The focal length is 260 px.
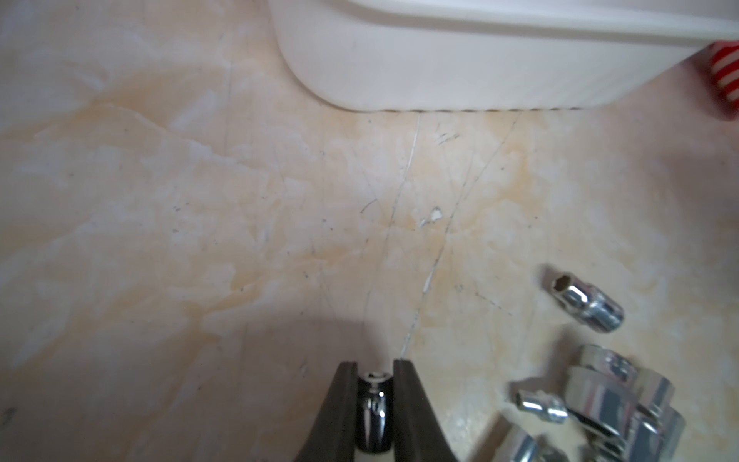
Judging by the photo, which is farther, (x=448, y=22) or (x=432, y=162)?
(x=432, y=162)

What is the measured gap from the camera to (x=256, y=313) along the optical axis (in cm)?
10.5

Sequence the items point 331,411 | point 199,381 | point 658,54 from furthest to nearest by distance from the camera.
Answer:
point 658,54 > point 199,381 > point 331,411

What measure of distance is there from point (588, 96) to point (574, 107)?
0.048ft

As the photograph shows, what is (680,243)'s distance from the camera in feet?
0.541

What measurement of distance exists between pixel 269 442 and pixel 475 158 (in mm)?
155

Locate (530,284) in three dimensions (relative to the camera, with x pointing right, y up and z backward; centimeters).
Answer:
(8.2, -2.7, -13.5)

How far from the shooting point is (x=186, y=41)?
0.418 ft

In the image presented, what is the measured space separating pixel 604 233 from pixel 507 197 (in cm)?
6.5

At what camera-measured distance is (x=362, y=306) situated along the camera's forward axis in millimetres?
114

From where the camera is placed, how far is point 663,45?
0.111m

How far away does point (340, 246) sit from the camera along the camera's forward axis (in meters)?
0.119

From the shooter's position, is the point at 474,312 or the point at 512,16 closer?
the point at 512,16

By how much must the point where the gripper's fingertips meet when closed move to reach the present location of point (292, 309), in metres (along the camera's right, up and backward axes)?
(-0.034, 0.019, -0.013)

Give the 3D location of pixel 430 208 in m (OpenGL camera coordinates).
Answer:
(0.029, 0.010, -0.133)

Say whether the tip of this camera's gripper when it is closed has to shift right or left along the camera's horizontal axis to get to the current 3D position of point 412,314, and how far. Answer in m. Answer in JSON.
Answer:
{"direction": "right", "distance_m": 0.018}

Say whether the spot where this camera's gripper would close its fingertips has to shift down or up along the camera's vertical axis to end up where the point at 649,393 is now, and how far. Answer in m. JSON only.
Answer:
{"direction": "down", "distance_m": 0.024}

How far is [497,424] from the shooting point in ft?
0.375

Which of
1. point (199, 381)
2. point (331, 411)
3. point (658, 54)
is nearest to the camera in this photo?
point (331, 411)

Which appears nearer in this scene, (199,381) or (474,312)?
(199,381)

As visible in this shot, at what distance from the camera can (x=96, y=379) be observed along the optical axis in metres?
0.090

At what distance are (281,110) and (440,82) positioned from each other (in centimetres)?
7.7

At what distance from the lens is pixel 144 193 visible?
0.352 feet

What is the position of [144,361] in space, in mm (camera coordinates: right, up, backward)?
(-83, -45, -94)

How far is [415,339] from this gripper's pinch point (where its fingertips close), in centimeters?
2.8

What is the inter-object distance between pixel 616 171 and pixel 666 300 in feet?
0.253

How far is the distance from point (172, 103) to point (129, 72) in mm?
23
